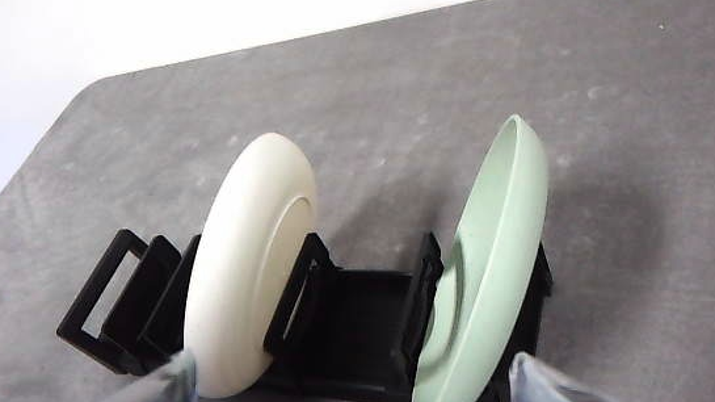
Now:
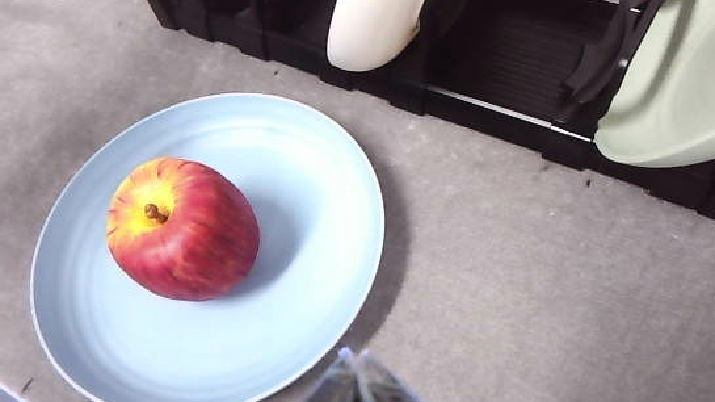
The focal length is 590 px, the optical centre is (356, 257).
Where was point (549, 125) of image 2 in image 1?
[384, 389]
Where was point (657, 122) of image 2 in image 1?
[451, 371]
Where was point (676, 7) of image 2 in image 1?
[453, 269]
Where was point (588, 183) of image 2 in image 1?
out of view
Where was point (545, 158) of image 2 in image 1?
out of view
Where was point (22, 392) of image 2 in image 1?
out of view
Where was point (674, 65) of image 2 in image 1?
[461, 315]
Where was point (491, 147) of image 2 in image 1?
out of view
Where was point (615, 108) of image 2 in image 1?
[427, 361]
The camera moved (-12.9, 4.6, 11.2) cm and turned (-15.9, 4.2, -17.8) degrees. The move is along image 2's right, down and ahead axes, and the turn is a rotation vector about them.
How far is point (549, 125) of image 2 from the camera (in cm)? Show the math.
In image 1: (384, 389)
Lens distortion: small
With the camera's turn undone = (384, 389) rotated by (15.9, -4.2, 17.8) degrees = (325, 221)
Parallax in x = 325 - 549 = -224 px
Pixels from centre = 325 - 356 = -31 px
Depth = (focal length * move right - pixels from centre * move ahead) / parallax = (590 * (-12.9) - (-31) * 11.2) / (-224) = (-7611 - (-347.2)) / (-224) = -7263.8 / (-224) = 32.4 cm
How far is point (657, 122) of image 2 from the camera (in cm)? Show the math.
In image 1: (451, 371)
Lens distortion: small
With the camera's turn undone = (451, 371) rotated by (15.9, -4.2, 17.8) degrees = (393, 224)
Parallax in x = 393 - 657 = -264 px
Pixels from centre = 393 - 356 = 37 px
Depth = (focal length * move right - pixels from centre * move ahead) / parallax = (590 * (-12.9) - 37 * 11.2) / (-264) = (-7611 - 414.4) / (-264) = -8025.4 / (-264) = 30.4 cm
